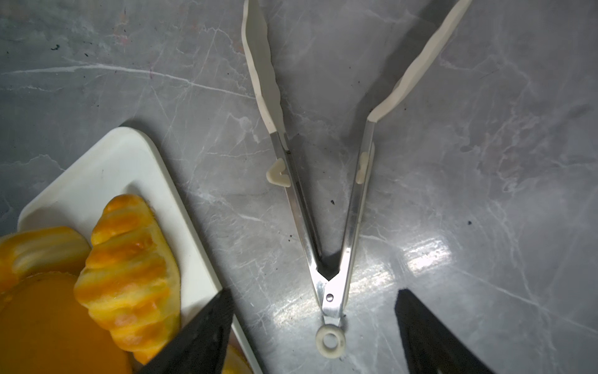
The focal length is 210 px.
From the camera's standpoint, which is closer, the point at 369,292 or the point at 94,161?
the point at 369,292

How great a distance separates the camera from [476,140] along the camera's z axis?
144 mm

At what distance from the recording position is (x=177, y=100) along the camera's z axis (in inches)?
7.73

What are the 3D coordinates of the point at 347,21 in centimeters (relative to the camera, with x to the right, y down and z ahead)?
(2.6, -11.3, 15.8)

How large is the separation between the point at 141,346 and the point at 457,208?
0.915 feet

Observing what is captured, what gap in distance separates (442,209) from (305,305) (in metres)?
0.13

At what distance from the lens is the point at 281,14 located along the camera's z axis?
169mm

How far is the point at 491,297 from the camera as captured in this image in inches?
5.84

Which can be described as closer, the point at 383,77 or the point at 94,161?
the point at 383,77

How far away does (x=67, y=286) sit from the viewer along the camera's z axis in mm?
185

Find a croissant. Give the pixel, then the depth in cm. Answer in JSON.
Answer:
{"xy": [129, 269], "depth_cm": 17.1}

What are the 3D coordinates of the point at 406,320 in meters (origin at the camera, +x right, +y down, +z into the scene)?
(0.037, 0.051, 0.082)

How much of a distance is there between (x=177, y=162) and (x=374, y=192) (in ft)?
0.60

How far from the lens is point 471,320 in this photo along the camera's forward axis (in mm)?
153

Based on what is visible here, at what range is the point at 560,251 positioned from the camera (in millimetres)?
137

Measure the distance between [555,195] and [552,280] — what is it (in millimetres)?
54

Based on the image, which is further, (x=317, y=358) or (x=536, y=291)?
(x=317, y=358)

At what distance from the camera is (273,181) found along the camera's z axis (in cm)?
14.4
